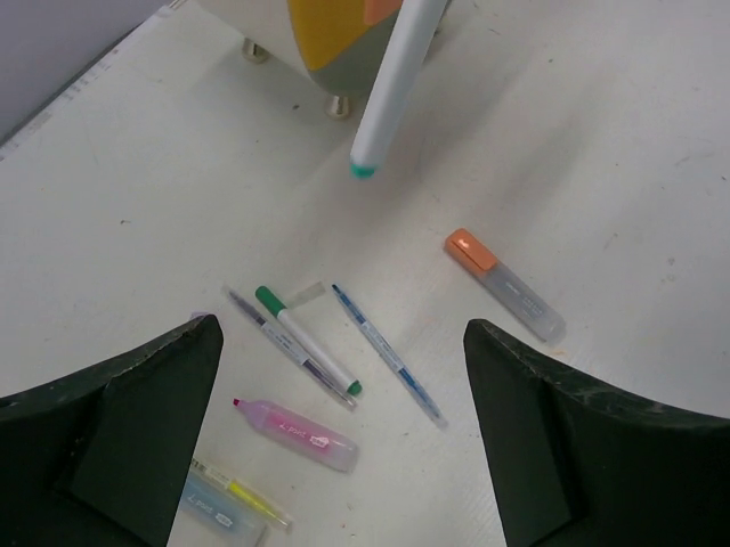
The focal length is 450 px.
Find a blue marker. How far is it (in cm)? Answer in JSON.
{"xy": [379, 342], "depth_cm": 36.3}
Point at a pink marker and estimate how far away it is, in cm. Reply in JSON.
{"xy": [308, 438], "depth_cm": 33.7}
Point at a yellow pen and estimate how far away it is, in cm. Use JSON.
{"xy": [254, 500], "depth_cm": 33.2}
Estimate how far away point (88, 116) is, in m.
0.48
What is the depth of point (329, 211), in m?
0.42
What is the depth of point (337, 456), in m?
0.34
